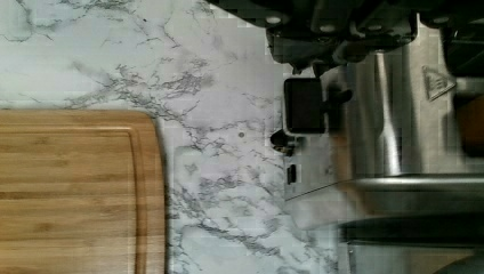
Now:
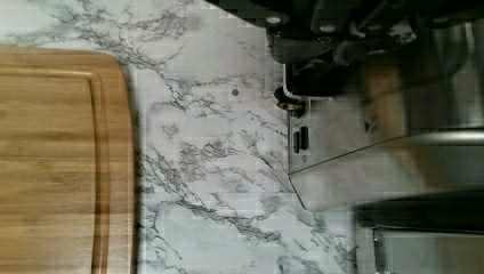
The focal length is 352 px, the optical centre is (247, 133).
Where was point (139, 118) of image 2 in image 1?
[167, 159]
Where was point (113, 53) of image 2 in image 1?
[145, 109]
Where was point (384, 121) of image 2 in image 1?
[336, 170]
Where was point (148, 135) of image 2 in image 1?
[175, 173]
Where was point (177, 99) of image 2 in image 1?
[195, 143]
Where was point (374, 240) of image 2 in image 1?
[350, 252]
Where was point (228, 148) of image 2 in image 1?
[237, 181]
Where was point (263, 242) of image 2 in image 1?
[265, 256]
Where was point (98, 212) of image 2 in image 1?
[138, 235]
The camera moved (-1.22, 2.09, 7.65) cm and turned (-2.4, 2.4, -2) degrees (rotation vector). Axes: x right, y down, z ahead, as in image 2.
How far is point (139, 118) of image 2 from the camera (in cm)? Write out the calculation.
Same point in image 1: (167, 159)
Lens distortion: small
Without the rotation = (167, 159) rotated by (2.4, -2.4, 2) degrees = (151, 141)
Disparity in y = 141 - 118 = 23 px
Pixels from centre = 141 - 133 = 8 px
Depth = (focal length * move down - pixels from centre * move ahead) / disparity = (352 * 2.09 - 8 * 7.65) / 23 = (735.68 - 61.2) / 23 = 674.48 / 23 = 29.3 cm
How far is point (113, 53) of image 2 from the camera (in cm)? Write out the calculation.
Same point in image 1: (145, 109)
Lens distortion: small
Without the rotation = (145, 109) rotated by (2.4, -2.4, 2) degrees = (130, 90)
Disparity in y = 90 - 53 = 37 px
Pixels from centre = 90 - 133 = -43 px
Depth = (focal length * move down - pixels from centre * move ahead) / disparity = (352 * 2.09 - (-43) * 7.65) / 37 = (735.68 - (-328.95)) / 37 = 1064.63 / 37 = 28.8 cm
